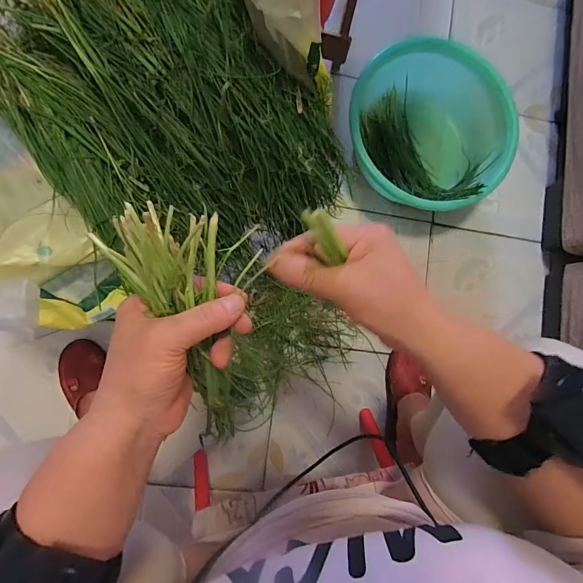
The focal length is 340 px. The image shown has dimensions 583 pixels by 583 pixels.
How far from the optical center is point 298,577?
0.212 m

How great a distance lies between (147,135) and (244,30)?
16.1cm

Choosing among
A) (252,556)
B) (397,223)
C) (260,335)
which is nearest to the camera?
(252,556)

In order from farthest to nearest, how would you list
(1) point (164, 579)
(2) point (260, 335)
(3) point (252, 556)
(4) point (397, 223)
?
(4) point (397, 223), (2) point (260, 335), (1) point (164, 579), (3) point (252, 556)

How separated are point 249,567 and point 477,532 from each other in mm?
155

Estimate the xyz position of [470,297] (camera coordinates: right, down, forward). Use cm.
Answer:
(39.2, 1.4, 75.0)

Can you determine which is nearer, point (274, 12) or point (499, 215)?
point (274, 12)

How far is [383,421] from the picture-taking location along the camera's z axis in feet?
2.313

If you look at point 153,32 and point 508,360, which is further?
point 153,32

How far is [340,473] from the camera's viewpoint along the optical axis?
2.228ft

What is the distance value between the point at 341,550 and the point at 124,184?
414mm

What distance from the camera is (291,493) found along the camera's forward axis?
453mm

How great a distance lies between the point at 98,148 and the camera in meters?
0.395

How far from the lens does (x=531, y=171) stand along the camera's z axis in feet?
2.599

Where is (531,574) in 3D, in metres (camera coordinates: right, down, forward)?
(0.133, 0.156, 0.189)

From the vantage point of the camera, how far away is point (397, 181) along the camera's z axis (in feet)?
2.329

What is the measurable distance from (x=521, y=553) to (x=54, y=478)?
0.913 ft

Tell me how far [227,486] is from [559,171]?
97.1cm

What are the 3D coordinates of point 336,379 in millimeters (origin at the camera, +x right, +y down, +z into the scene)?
(94, 183, 710)

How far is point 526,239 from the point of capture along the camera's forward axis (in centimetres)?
76.4

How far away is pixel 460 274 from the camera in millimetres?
752

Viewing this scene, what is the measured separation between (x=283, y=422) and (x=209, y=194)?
470 millimetres

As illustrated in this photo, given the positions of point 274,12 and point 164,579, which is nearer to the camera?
point 164,579
